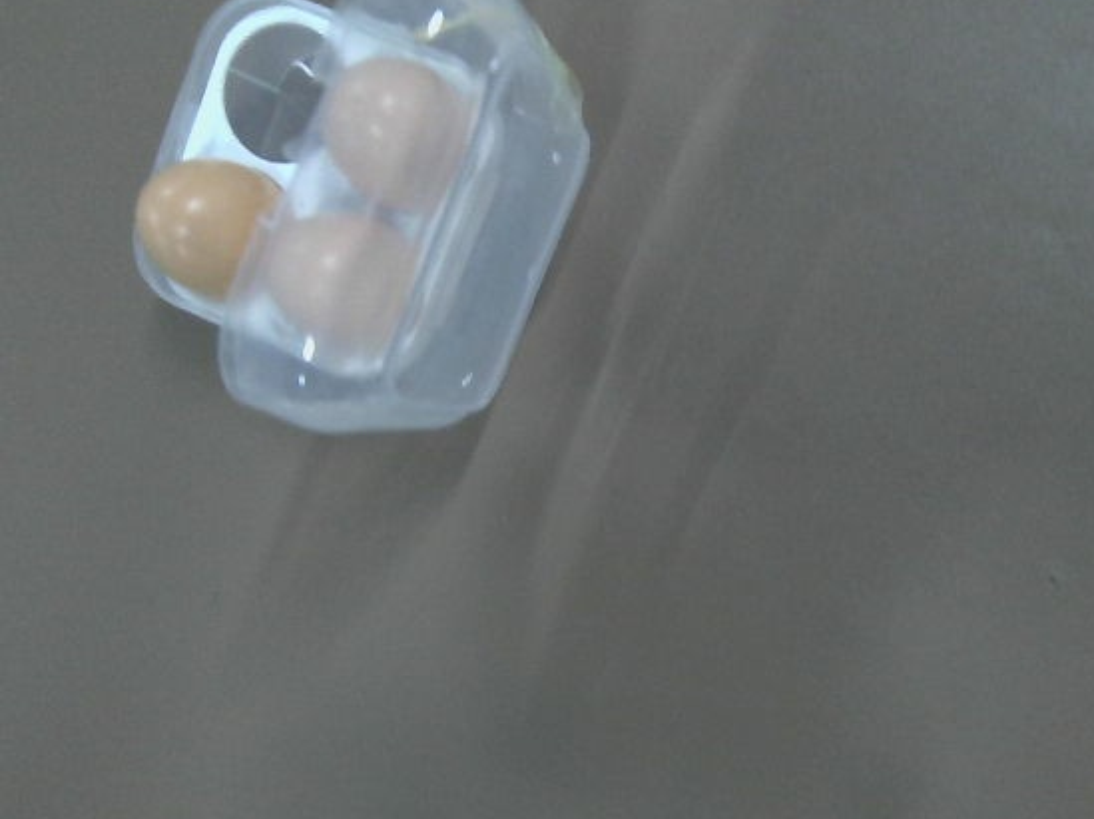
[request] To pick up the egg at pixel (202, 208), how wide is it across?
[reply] The egg at pixel (202, 208): about 3.5 cm.
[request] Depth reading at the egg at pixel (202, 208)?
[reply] About 26.6 cm from the camera.
